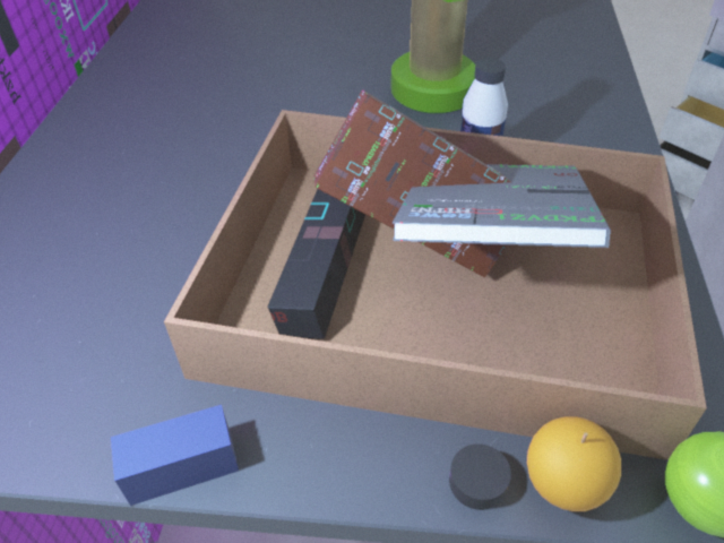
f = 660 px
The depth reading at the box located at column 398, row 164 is 57 cm.
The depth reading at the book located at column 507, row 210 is 49 cm.
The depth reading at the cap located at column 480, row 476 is 48 cm.
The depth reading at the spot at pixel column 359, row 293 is 63 cm.
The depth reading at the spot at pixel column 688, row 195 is 198 cm.
